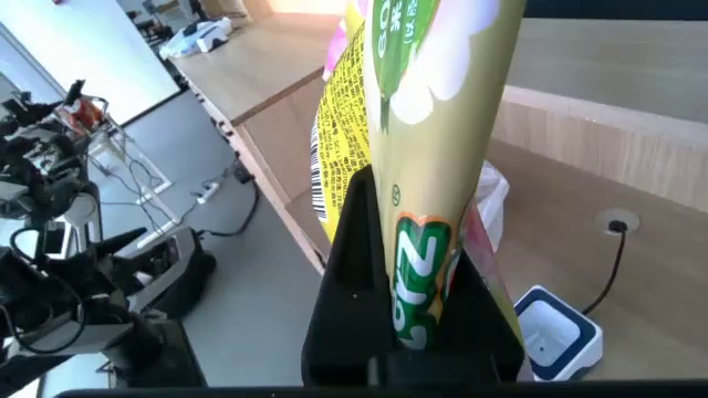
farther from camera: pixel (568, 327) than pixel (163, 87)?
nope
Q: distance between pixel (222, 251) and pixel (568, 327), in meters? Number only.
1.95
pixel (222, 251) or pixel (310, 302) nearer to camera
pixel (310, 302)
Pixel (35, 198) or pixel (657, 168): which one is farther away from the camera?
pixel (35, 198)
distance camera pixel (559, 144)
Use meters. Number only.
0.64
